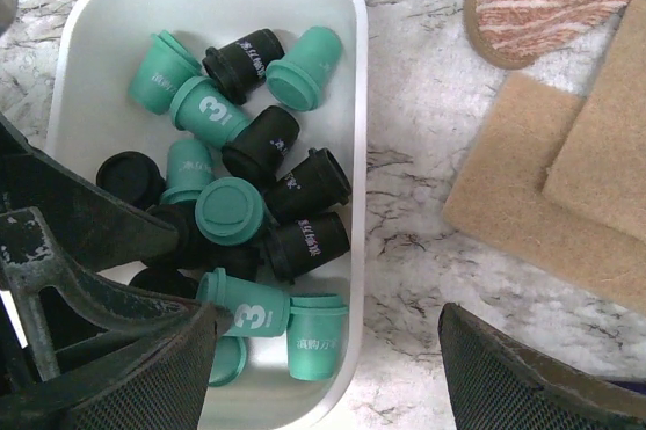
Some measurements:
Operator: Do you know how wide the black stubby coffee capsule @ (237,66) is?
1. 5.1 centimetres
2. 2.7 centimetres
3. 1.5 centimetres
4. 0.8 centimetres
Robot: 2. 2.7 centimetres
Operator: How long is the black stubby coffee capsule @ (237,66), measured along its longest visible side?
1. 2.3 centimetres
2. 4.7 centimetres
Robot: 2. 4.7 centimetres
